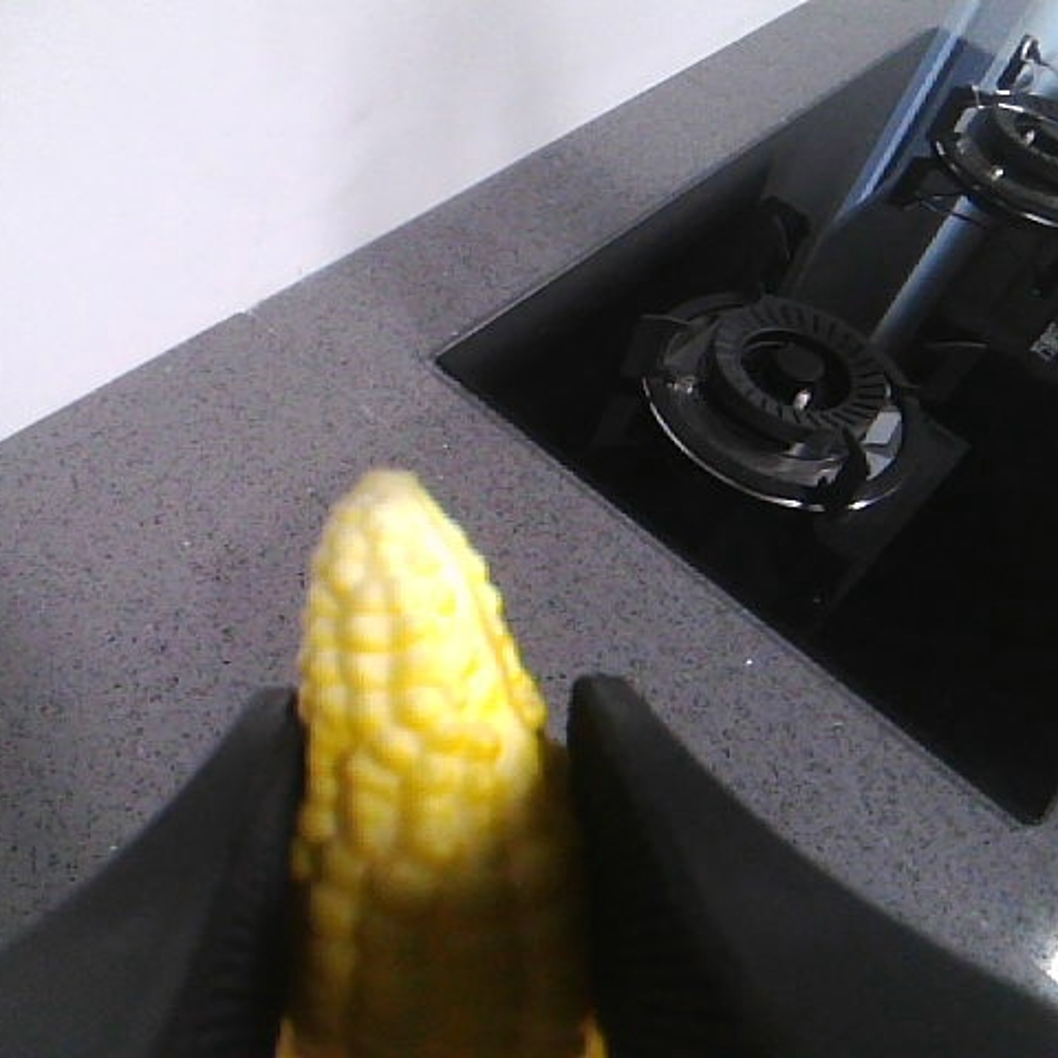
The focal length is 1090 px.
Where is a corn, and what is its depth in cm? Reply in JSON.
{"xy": [433, 865], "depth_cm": 9.2}
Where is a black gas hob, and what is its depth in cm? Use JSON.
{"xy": [918, 479], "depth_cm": 67.4}
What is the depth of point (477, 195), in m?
0.79
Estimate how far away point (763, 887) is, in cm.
7.9
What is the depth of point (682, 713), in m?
0.55
